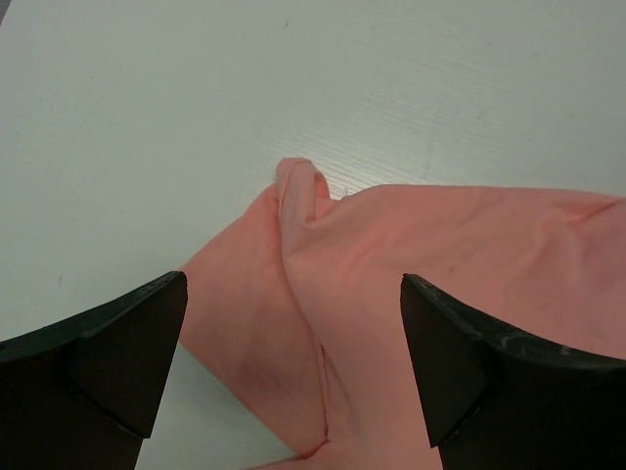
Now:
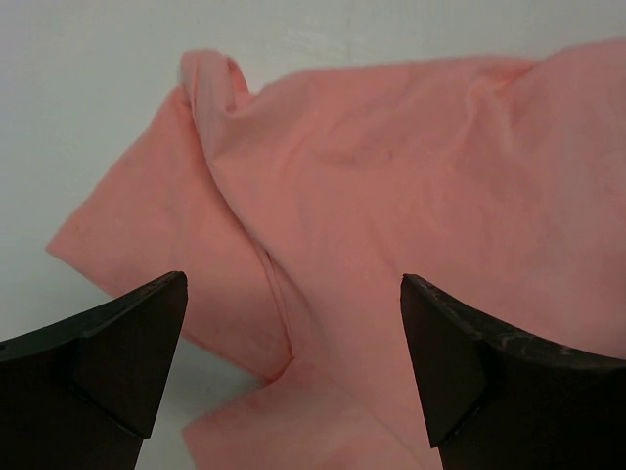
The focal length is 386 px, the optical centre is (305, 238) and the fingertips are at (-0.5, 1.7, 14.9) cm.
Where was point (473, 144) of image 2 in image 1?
[538, 271]
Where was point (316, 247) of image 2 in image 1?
[366, 346]
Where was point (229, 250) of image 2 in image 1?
[288, 333]
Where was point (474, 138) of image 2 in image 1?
[540, 266]
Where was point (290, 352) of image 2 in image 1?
[325, 434]
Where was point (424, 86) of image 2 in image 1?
[494, 210]
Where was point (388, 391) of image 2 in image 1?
out of view
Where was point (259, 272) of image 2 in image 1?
[311, 358]
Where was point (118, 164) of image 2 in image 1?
[212, 243]
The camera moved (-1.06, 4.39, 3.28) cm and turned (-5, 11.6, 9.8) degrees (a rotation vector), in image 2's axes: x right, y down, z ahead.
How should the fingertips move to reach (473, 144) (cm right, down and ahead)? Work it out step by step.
Match in image 1: (538, 271)
Lens distortion: small
Without the rotation = (538, 271) rotated by (5, -11.6, -9.8) degrees = (441, 206)
Disparity in y = 206 - 144 = 62 px
Pixels from centre = 206 - 238 = -32 px
Depth = (focal length * move down - pixels from centre * move ahead) / disparity = (386 * 4.39 - (-32) * 3.28) / 62 = (1694.54 - (-104.96)) / 62 = 1799.5 / 62 = 29.0 cm
Right of the camera ≈ 12.8 cm
Down from the camera ≈ -7.2 cm
From the fingertips = (right, down, depth) - fingertips = (12.8, -7.2, 29.0) - (-0.5, 1.7, 14.9) = (13.3, -8.9, 14.1) cm
Is that point where the fingertips would close? no
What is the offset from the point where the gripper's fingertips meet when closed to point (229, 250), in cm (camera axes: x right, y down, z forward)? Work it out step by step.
Match in image 1: (288, 333)
Lens distortion: small
Without the rotation = (288, 333) rotated by (5, -11.6, -9.8) degrees = (223, 308)
Disparity in y = 308 - 250 = 58 px
Pixels from centre = 308 - 238 = 70 px
Depth = (focal length * move down - pixels from centre * move ahead) / disparity = (386 * 4.39 - 70 * 3.28) / 58 = (1694.54 - 229.6) / 58 = 1464.94 / 58 = 25.3 cm
Right of the camera = (x - centre x) * depth / focal length = (229 - 305) * 25.3 / 386 = -5.0 cm
Down from the camera = (y - centre y) * depth / focal length = (250 - 238) * 25.3 / 386 = 0.8 cm
From the fingertips = (right, down, depth) - fingertips = (-5.0, 0.8, 25.3) - (-0.5, 1.7, 14.9) = (-4.5, -0.9, 10.4) cm
Is that point where the fingertips would close? no
